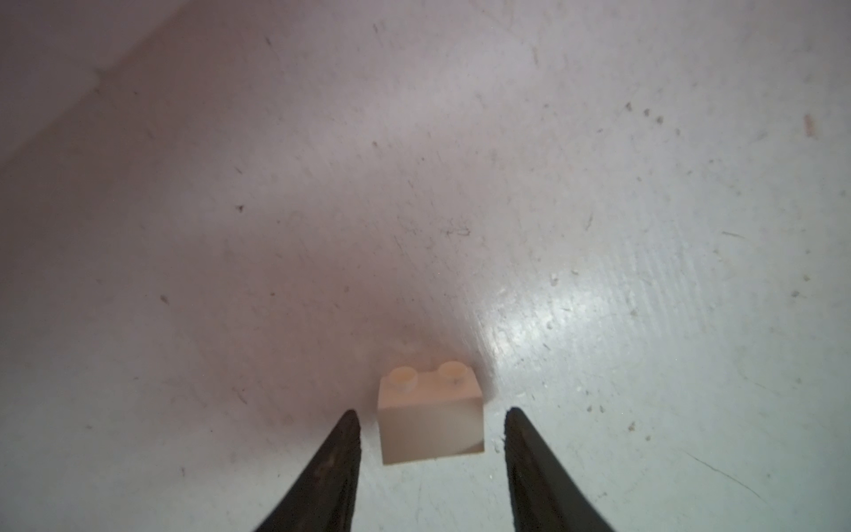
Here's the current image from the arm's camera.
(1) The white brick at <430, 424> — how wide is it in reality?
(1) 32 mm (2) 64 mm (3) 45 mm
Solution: 1
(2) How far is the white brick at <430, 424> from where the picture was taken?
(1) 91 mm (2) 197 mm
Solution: 1
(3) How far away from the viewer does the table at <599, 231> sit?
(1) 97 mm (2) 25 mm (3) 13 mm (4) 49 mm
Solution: 1
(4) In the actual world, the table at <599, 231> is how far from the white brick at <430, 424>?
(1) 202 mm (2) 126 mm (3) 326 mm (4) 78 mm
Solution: 4
